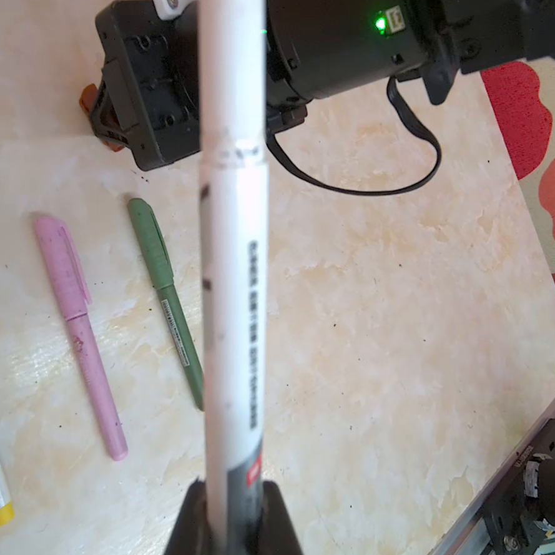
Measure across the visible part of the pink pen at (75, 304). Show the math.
True size ~ 13.7 cm
Edges: (47, 216), (124, 457)
Size in the image = sqrt((124 - 47)**2 + (457 - 216)**2) = 253 px
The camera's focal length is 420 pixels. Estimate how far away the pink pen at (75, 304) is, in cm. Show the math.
Distance = focal length * true size / size in the image = 420 * 13.7 / 253 = 22.7 cm
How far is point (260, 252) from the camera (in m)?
0.06
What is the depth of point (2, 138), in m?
0.25
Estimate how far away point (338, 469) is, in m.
0.33
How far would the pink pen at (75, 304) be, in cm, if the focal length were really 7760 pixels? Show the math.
Distance = focal length * true size / size in the image = 7760 * 13.7 / 253 = 420.2 cm
